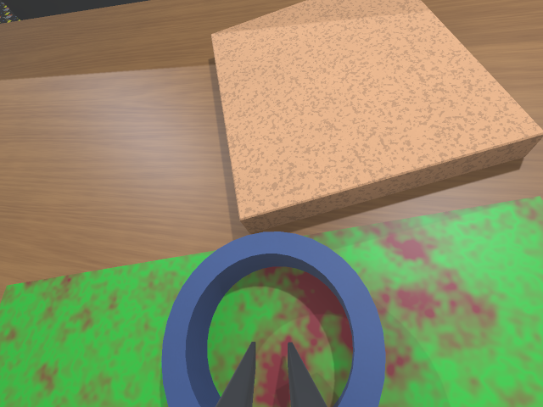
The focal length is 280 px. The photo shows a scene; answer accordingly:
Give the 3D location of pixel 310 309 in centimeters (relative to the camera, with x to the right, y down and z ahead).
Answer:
(2.1, 5.6, 14.9)

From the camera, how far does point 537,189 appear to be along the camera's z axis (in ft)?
0.501

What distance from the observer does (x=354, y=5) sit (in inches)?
9.01

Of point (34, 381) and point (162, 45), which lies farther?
point (162, 45)

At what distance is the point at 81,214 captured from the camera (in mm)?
219

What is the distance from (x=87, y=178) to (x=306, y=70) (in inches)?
7.70

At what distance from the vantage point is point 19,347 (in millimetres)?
176

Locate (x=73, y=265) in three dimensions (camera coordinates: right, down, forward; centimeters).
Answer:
(-13.8, 4.3, 19.8)

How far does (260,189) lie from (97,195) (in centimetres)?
14.3

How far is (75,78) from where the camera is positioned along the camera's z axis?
12.43 inches

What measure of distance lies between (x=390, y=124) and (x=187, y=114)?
16.5 cm

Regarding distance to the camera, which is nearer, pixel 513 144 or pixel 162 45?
pixel 513 144

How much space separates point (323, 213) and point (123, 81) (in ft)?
0.835

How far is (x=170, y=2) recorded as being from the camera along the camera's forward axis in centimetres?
35.0

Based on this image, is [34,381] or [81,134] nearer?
[34,381]

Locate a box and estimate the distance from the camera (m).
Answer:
[355, 108], 0.179 m

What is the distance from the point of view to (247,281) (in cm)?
16.4

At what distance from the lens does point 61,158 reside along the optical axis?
0.255 m
